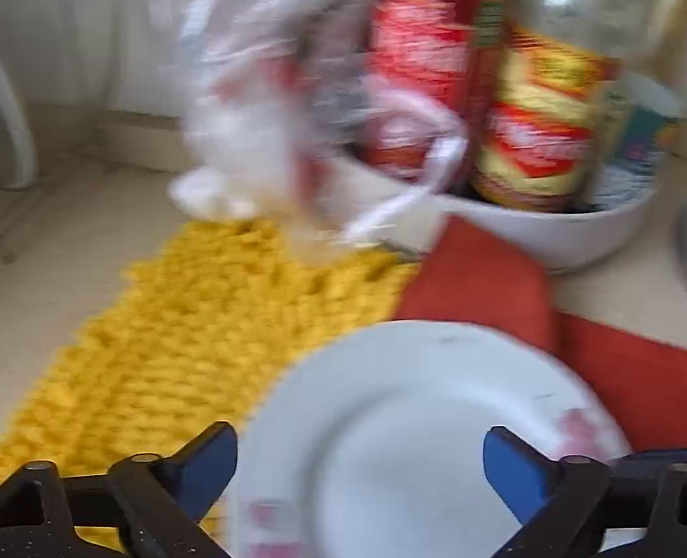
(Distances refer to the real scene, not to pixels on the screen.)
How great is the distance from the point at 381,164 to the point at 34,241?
0.860ft

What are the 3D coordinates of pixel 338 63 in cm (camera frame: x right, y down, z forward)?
(-0.3, -9.6, 20.3)

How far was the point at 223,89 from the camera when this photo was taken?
7.30 inches

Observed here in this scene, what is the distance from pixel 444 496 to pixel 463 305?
99 mm

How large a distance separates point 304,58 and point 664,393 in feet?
0.893

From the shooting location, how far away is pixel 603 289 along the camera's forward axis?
306mm

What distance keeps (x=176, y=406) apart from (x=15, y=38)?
0.288 meters

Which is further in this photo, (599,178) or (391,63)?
(599,178)

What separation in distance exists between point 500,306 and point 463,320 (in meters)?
0.022

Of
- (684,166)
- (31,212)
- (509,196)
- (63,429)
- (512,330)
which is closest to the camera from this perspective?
(63,429)

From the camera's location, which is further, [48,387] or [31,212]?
[31,212]

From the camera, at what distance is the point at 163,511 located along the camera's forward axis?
7.5cm

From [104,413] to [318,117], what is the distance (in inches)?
6.77

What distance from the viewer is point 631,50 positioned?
8.19 inches

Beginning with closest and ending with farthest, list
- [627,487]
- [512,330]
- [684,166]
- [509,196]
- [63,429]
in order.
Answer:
[627,487] → [63,429] → [512,330] → [509,196] → [684,166]

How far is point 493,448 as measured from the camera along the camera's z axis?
126mm

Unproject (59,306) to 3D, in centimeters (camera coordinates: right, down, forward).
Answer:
(-18.4, 1.4, 27.9)

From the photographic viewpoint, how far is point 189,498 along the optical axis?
101 mm

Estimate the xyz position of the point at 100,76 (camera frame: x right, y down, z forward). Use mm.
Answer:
(-177, -151, 305)

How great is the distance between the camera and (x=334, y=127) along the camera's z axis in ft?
0.681

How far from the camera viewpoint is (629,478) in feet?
0.265

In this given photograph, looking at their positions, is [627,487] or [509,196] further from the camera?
[509,196]

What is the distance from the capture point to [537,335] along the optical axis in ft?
0.803
